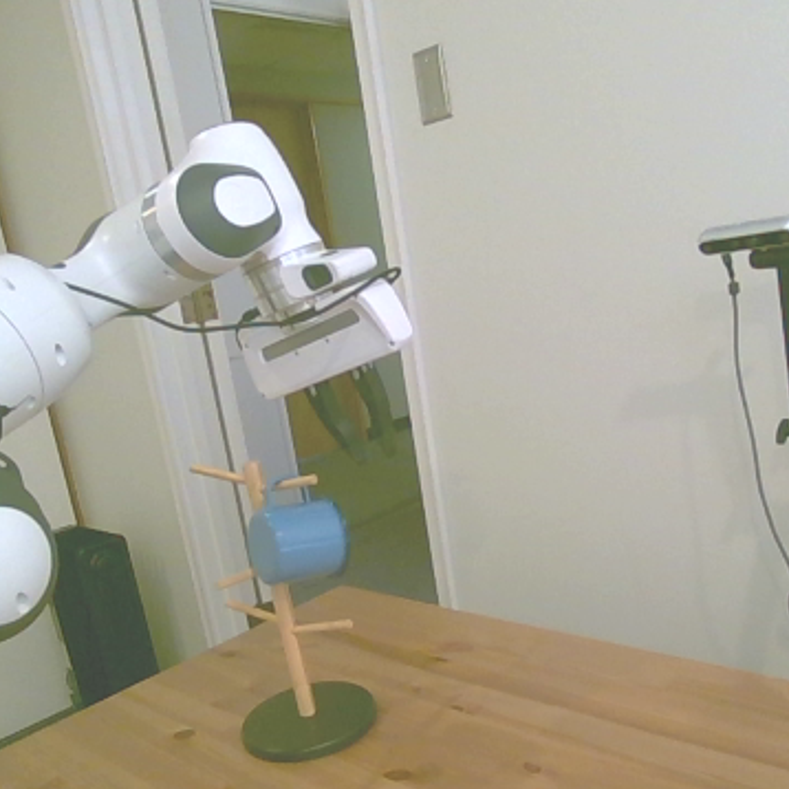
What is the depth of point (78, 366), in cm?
61.9
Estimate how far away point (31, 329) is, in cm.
57.4
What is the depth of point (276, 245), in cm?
82.3
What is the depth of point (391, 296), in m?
0.834
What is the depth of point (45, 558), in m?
0.526
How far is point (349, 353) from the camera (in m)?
0.859
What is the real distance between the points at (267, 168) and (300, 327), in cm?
15.1
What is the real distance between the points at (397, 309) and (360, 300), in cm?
3.7
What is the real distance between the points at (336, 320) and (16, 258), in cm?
31.1
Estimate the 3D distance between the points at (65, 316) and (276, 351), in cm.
31.7
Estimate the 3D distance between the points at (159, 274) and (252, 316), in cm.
14.4
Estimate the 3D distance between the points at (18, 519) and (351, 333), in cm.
40.5
